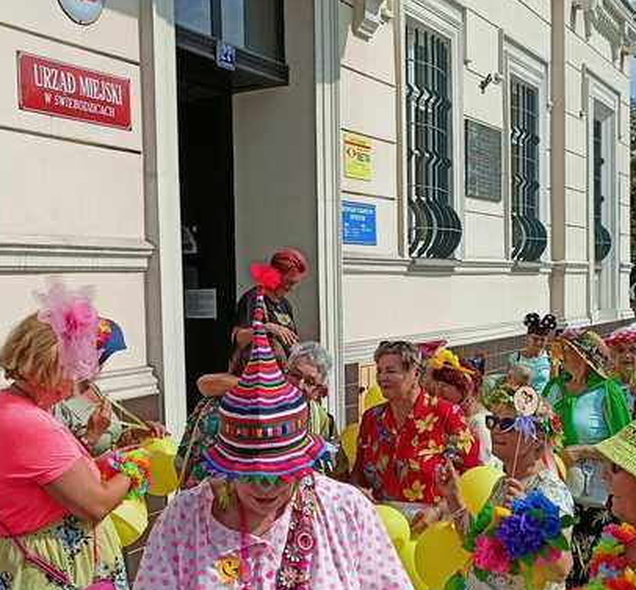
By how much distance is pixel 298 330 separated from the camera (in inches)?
284

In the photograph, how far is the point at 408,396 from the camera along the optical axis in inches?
172

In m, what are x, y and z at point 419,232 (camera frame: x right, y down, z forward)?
(0.92, -0.57, 8.74)

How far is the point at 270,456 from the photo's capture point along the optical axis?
2.07m

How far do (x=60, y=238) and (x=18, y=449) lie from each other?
190 cm

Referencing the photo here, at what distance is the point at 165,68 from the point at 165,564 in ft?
12.9

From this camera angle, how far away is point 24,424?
10.4 ft

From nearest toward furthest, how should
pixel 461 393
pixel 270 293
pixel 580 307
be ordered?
pixel 461 393 → pixel 270 293 → pixel 580 307

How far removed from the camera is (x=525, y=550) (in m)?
2.55

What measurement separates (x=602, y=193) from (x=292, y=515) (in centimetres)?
1370

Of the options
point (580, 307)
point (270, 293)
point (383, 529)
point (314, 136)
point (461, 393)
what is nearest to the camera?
point (383, 529)

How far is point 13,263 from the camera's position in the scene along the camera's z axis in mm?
4567

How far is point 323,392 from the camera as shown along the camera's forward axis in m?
4.67

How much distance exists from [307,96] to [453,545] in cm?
429

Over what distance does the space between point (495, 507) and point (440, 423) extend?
1.50 meters

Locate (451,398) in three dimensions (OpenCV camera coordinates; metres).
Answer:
(0.63, 0.49, 4.47)

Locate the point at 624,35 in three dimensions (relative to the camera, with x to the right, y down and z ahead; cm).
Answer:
(474, -401, 1502)

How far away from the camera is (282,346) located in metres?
5.45

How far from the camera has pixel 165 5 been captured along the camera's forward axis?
557cm

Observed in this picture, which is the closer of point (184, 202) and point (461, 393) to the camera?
point (461, 393)

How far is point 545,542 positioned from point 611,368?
9.85ft

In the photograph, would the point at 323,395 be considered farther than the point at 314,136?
No

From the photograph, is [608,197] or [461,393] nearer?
[461,393]
